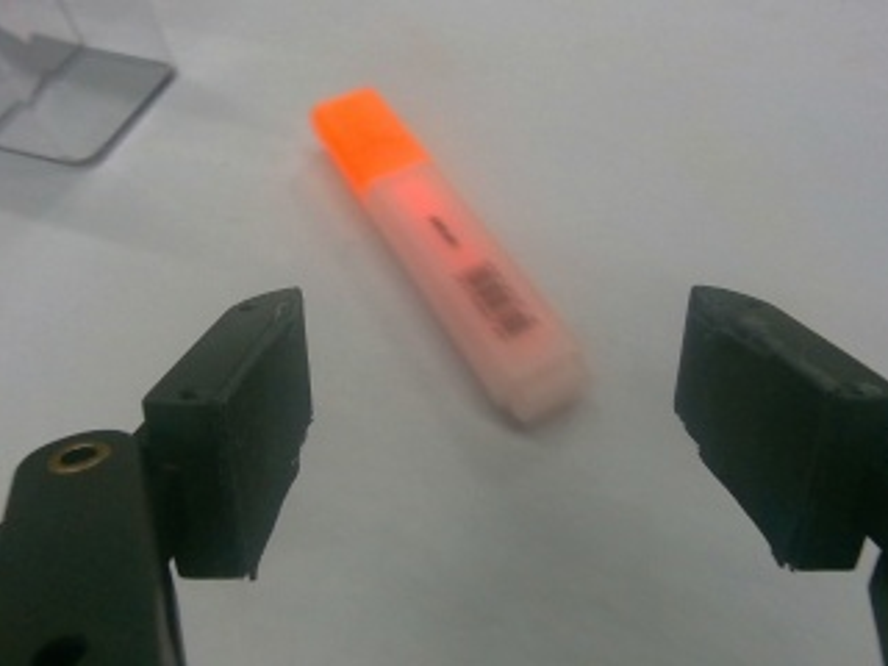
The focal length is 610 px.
If a printed copy of the photo were rotated by 180 degrees once, where would the box @ (18, 84) be, right or left?
[A] right
[B] left
Answer:
[A] right
If I add a logo on one half, which half makes it overlap the part of the box @ (18, 84), right or left?
[A] left
[B] right
Answer:
[A] left
